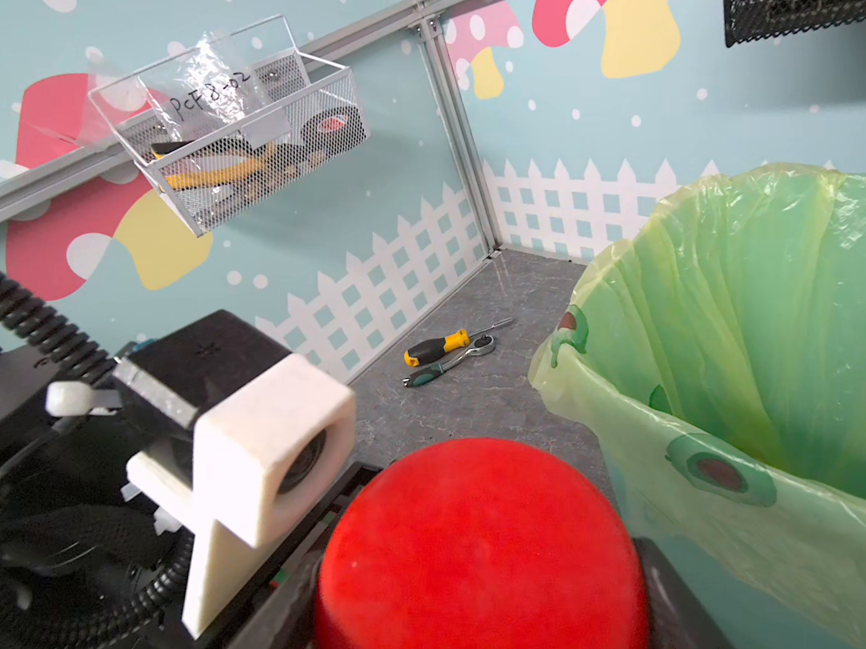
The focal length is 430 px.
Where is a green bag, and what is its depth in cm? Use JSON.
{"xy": [819, 359], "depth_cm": 29.9}
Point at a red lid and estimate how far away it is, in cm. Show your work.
Location: (485, 602)
Edges: (319, 588), (643, 586)
Apparent size = √((643 − 319)² + (588 − 586)²) = 324 px
Physical size ≈ 6.2 cm
Distance = focal length × physical size ÷ apparent size = 430 × 6.2 ÷ 324 = 8.2 cm
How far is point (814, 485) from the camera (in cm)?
14.7
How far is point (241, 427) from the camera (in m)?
0.093
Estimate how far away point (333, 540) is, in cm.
8.9
